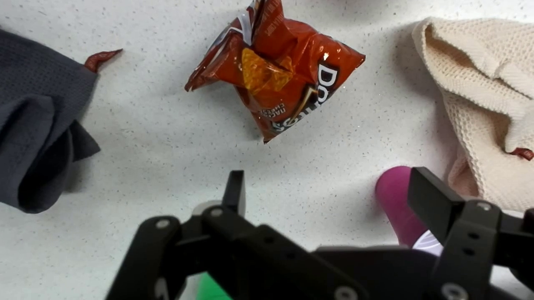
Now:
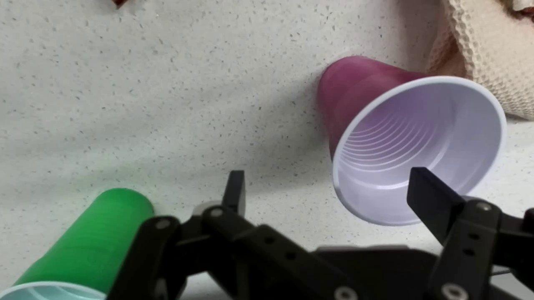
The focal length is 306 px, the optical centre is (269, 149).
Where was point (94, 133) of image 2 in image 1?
hidden
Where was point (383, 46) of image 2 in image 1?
[421, 160]
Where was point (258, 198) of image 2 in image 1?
hidden
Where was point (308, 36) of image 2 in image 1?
[373, 154]
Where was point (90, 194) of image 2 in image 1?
hidden
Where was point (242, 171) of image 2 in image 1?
on the gripper
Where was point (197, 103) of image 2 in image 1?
[294, 192]
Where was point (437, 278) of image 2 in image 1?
on the gripper
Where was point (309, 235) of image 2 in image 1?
hidden
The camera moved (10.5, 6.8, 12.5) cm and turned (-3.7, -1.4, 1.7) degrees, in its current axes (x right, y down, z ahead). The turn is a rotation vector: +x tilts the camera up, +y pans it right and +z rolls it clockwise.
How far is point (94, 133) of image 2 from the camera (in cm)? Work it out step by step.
In image 1: hidden, so can't triangulate
Depth by eye ~ 27.4 cm
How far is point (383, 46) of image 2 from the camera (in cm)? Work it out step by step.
In image 1: (421, 160)
Lens distortion: small
Corrected for the turn = (421, 160) rotated by (3.7, 1.4, -1.7) degrees = (430, 136)
Parallax in y = 136 - 46 = 90 px
Pixels from centre = 136 - 149 = -13 px
Depth = (focal length * move down - pixels from centre * move ahead) / parallax = (306 * 6.8 - (-13) * 12.5) / 90 = (2080.8 - (-162.5)) / 90 = 2243.3 / 90 = 24.9 cm
